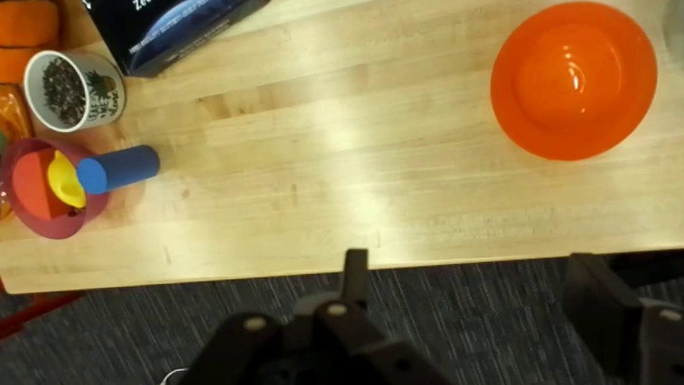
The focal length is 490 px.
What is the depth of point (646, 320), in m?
0.12
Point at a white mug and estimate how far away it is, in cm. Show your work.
Location: (103, 93)
Opposite edges: (74, 52), (74, 131)
Apparent size = 131 − 52 = 79 px
Actual size ≈ 8.1 cm
Depth = focal length × actual size ÷ apparent size = 490 × 8.1 ÷ 79 = 50.2 cm
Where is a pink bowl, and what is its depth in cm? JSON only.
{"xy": [59, 228], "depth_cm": 58.0}
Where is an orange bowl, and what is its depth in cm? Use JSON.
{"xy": [573, 82], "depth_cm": 42.2}
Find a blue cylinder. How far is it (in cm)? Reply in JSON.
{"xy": [120, 170], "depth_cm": 51.0}
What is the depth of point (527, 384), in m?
1.70
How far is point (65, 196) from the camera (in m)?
0.56
